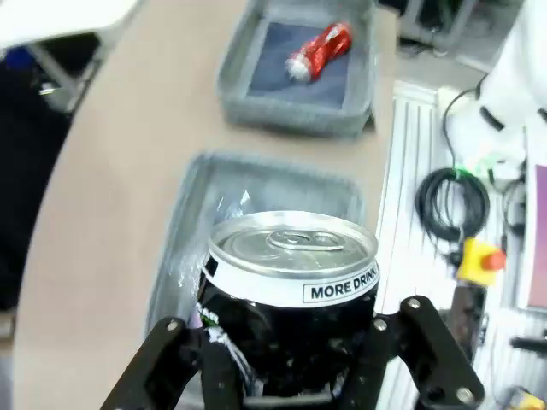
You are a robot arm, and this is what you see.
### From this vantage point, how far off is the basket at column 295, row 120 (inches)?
The basket at column 295, row 120 sits about 16.8in away.

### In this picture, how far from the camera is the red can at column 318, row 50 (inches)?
That's 18.3in.

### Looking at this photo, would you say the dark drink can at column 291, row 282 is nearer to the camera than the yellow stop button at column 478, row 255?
Yes.

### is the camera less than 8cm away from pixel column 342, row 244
No.

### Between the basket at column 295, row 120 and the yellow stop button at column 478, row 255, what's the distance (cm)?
About 40.9cm apart.

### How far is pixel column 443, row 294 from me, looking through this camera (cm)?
About 52.7cm from the camera.

